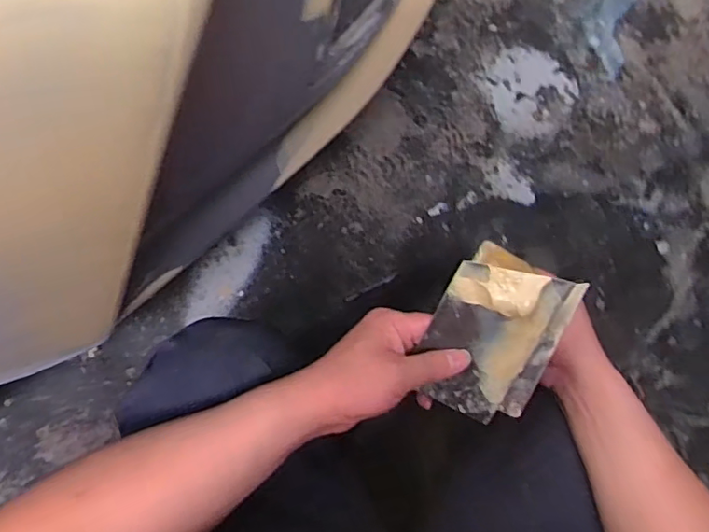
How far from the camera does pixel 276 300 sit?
2.591ft

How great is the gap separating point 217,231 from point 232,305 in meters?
0.228

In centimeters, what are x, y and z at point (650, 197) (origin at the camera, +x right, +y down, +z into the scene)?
(44.5, -10.3, 83.9)

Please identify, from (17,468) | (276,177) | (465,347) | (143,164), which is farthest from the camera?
(17,468)

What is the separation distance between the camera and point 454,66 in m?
0.853

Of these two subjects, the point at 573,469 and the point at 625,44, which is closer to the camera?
the point at 573,469

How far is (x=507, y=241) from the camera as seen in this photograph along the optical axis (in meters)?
0.809

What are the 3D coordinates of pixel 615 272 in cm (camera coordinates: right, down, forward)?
(38.5, 0.9, 82.4)

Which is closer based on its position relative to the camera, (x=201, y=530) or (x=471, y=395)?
(x=201, y=530)

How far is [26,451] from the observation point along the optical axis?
2.443 ft

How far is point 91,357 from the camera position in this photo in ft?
2.505

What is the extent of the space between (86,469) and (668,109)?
901 mm

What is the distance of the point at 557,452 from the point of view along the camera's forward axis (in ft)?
1.610

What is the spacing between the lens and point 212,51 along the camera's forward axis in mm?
358

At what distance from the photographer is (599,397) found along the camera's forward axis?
46.8 centimetres

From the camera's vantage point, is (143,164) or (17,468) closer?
(143,164)

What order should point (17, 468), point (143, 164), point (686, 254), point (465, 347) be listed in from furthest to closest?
point (686, 254) > point (17, 468) > point (465, 347) > point (143, 164)

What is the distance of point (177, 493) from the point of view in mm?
342

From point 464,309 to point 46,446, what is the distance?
0.640 metres

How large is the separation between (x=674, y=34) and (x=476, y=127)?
0.359 metres

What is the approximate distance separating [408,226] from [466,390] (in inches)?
16.95

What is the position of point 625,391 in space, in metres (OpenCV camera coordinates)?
(0.226, 0.105, 0.466)

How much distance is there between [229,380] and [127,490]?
10.7cm
